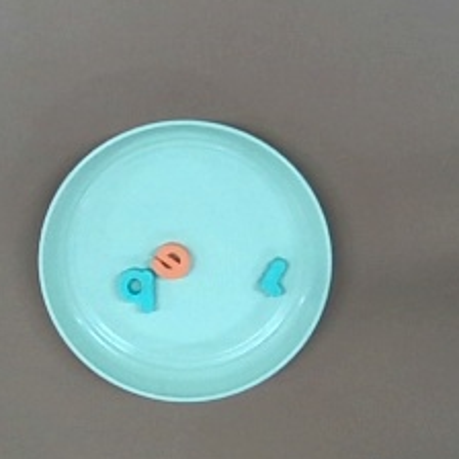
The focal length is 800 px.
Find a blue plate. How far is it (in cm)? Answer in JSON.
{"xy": [203, 187], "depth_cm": 54.7}
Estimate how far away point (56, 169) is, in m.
0.550
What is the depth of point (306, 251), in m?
0.550
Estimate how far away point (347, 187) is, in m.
0.551
